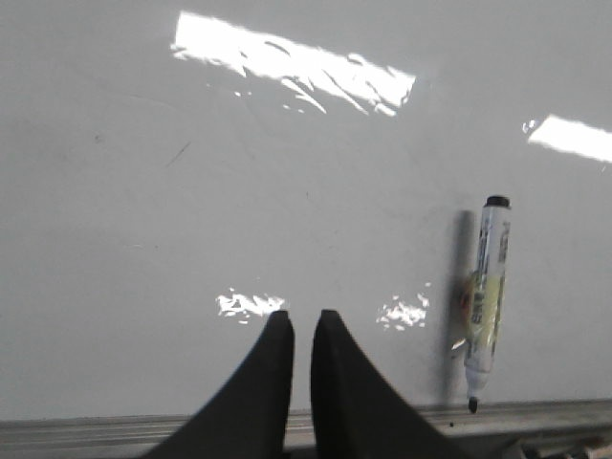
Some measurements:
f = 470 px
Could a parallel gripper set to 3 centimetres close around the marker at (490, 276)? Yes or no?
Yes.
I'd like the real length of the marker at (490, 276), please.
12.8 centimetres.
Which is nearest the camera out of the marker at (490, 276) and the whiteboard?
The whiteboard.
